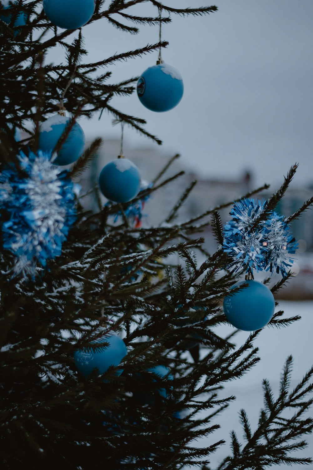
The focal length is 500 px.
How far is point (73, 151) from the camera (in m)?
0.73
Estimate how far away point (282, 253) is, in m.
0.75
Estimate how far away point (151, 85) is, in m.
0.83
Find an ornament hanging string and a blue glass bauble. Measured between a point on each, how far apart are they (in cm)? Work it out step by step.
Ornament hanging string: at (160, 36), depth ≈ 81.7 cm
Blue glass bauble: at (101, 356), depth ≈ 69.7 cm
Difference across the image ≈ 49.9 cm
Depth difference = 81.7 - 69.7 = 12.0 cm
Total distance = √(difference across the image² + depth difference²) = √(49.9² + 12.0²) = 51.3 cm
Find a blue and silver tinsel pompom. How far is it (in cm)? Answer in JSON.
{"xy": [258, 240], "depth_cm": 72.2}
